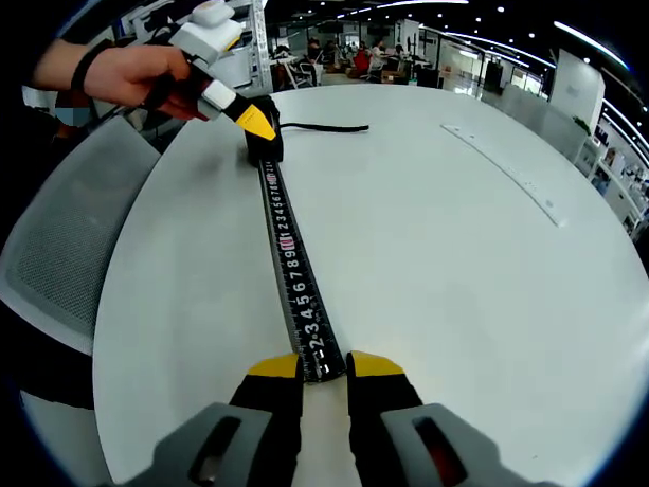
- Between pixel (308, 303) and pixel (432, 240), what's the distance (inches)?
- 4.8 in
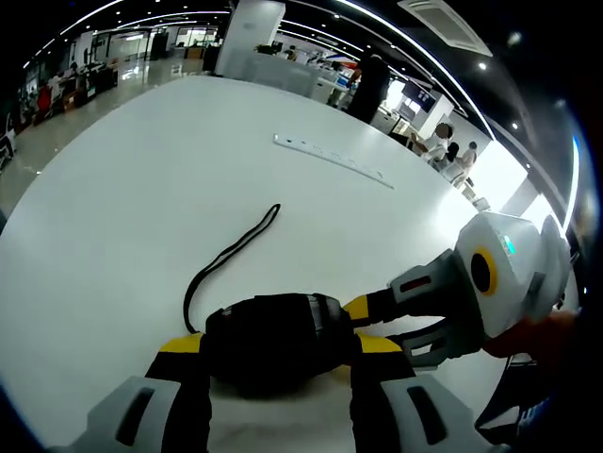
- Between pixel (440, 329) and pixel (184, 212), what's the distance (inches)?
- 10.6 in
